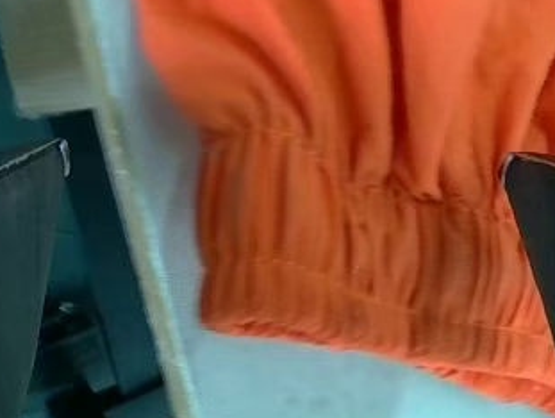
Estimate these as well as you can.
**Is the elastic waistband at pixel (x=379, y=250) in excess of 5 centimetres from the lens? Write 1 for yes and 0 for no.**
1

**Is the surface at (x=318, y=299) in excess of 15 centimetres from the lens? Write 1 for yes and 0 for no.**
0

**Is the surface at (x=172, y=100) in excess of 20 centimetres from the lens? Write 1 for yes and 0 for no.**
0

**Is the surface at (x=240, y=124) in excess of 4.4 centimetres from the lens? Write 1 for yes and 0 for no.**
1

